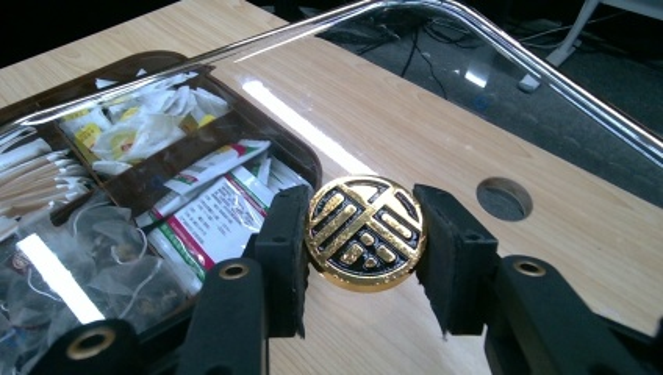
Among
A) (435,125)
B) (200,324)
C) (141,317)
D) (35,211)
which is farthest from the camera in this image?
(435,125)

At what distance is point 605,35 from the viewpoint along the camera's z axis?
5.548ft

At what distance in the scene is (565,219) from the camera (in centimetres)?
29.7

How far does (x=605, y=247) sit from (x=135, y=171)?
1.264 feet

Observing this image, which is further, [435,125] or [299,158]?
[435,125]

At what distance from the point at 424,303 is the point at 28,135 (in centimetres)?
36.0

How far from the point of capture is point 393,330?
239 millimetres

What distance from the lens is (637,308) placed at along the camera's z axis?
0.822 feet

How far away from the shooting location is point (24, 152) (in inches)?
11.07

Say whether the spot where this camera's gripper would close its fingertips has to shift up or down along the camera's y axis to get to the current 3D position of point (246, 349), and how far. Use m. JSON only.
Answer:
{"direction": "down", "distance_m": 0.016}

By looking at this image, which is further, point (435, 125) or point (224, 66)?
point (224, 66)

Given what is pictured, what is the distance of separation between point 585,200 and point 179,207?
1.142 feet

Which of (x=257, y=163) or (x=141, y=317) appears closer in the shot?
(x=141, y=317)

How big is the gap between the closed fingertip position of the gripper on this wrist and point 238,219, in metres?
0.140

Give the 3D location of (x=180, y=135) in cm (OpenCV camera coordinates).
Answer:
(-12.3, -4.3, 27.8)

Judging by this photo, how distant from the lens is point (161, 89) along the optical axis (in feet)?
1.031

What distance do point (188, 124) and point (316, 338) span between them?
0.202 metres

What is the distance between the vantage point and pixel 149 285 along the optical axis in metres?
0.197

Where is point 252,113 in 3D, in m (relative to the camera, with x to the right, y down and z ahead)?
(-0.066, -0.062, 0.286)

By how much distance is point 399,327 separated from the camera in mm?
240

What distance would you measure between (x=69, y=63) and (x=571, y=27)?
2076 millimetres

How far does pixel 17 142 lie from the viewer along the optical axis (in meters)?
0.284

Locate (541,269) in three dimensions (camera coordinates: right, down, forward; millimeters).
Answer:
(41, 16, 65)

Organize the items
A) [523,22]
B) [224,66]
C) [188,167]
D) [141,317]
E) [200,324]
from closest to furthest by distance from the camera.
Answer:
[200,324] → [141,317] → [188,167] → [224,66] → [523,22]

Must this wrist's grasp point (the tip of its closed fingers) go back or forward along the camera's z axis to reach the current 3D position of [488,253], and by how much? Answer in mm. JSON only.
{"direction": "back", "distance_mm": 44}

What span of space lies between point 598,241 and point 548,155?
98 millimetres

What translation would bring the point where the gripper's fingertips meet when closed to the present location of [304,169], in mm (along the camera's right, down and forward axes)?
(-30, -20, 154)
